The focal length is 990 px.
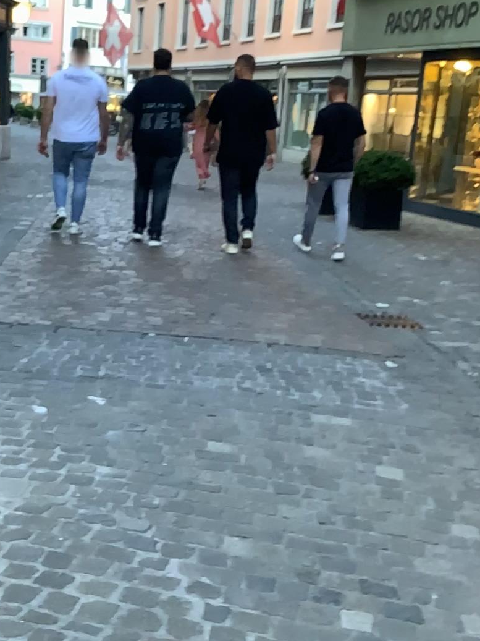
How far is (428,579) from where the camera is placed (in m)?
2.86

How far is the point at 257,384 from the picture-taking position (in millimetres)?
4600

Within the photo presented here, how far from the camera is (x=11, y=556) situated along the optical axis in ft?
8.67

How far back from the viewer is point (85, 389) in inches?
167

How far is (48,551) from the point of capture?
8.85ft

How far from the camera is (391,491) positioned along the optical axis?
11.5 ft

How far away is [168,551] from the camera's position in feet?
9.18

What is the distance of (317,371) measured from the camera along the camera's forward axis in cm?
496
